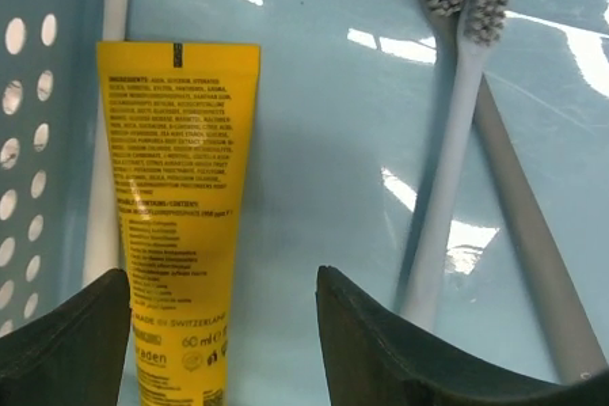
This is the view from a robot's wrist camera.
Q: If I wanted my jaws lined up with the grey toothbrush at column 571, row 341, how far would I slide sideways (centimetres)?
A: 11.1 to the right
Q: Looking at the image, is the yellow tube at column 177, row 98 situated on the gripper's left or right?
A: left
Q: What distance is the grey toothbrush at column 571, row 341 from the camera at (centimetres)?
A: 16.9
